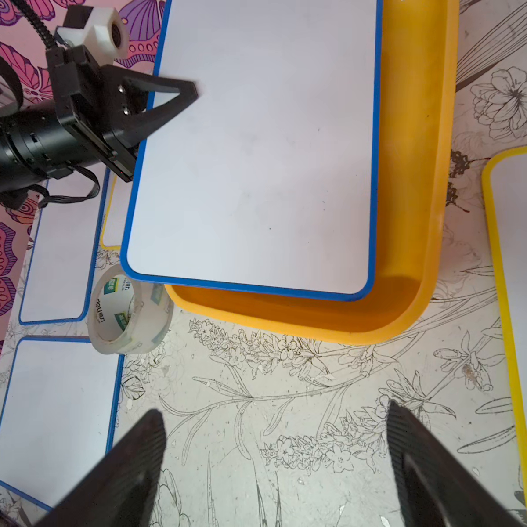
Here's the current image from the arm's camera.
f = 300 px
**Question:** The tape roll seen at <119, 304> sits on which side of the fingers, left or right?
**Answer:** left

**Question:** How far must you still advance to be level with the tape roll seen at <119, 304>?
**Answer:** 10.8in

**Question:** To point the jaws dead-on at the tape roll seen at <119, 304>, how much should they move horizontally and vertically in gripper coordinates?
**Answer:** left 8.5in / down 5.8in

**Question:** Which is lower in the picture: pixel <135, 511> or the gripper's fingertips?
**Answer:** pixel <135, 511>

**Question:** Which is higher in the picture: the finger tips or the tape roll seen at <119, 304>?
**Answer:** the tape roll seen at <119, 304>

